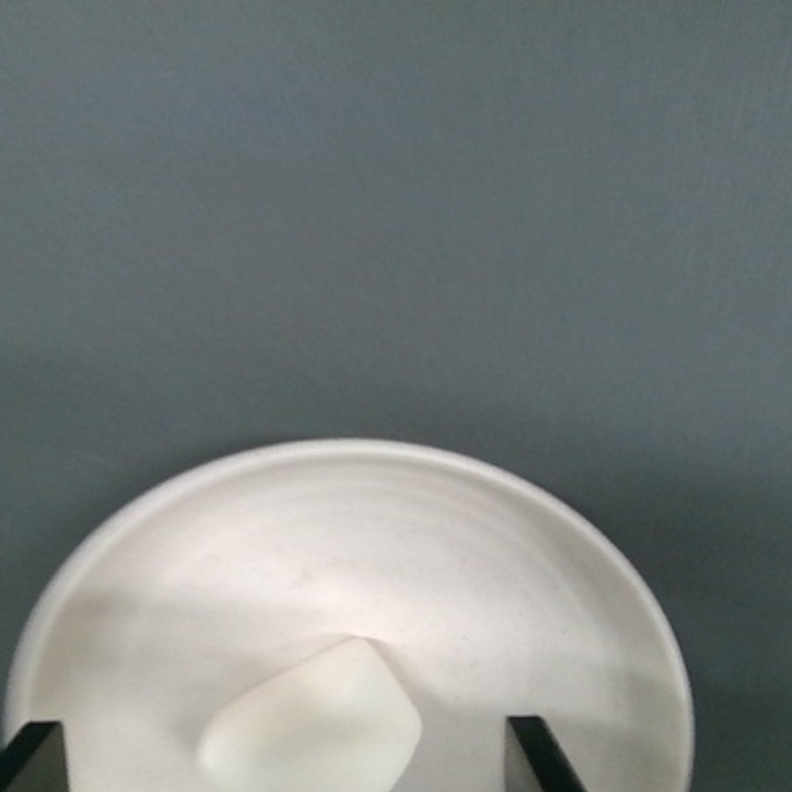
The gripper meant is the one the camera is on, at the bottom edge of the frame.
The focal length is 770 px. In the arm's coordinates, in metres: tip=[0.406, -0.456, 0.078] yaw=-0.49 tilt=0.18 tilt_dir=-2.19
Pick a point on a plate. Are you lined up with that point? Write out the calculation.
Plate: at (288, 550)
Where the gripper would land: (309, 614)
Error right in the picture ≈ -0.006 m
Error up in the picture ≈ 0.022 m
Picture right, in the arm's axes = (cos(yaw), sin(yaw)) = (cos(-0.49), sin(-0.49)) = (0.882, -0.471)
Picture up, in the arm's axes = (-sin(yaw), cos(yaw)) = (0.471, 0.882)
Move = error right × picture right + error up × picture up = -0.006 × (0.882, -0.471) + 0.022 × (0.471, 0.882) = (0.005, 0.022) m
Goal = tip + move = (0.406, -0.456) + (0.005, 0.022) = (0.411, -0.434) m
Distance to move = √(0.005² + 0.022²) = 0.023 m
Lined up (within 0.02 m)? 0.023 ≥ 0.02, so no
